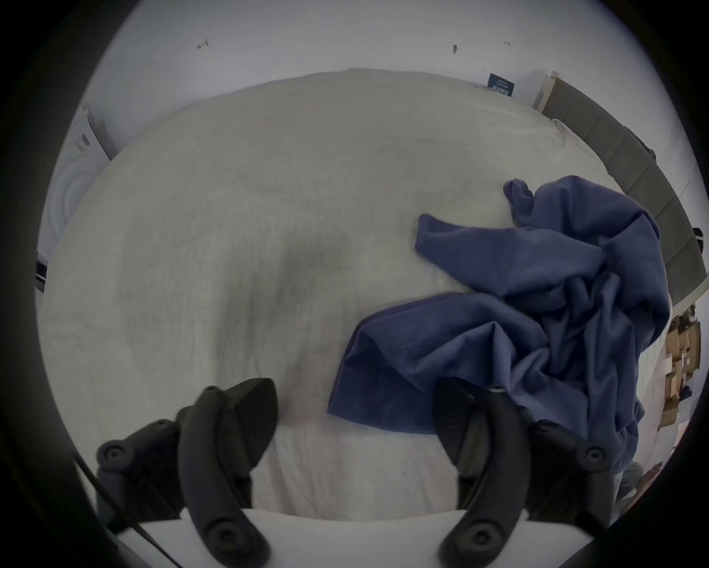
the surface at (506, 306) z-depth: 111 mm
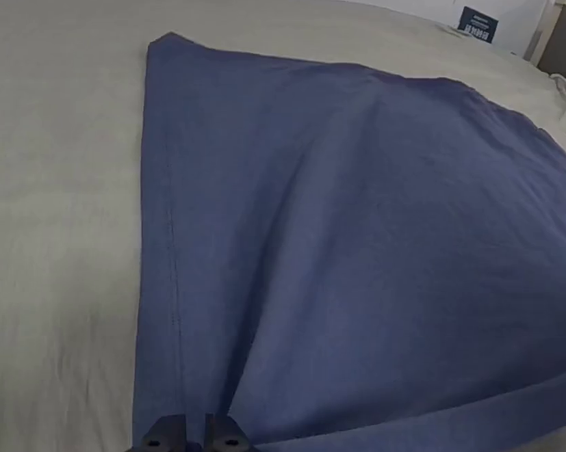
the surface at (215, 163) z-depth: 269 mm
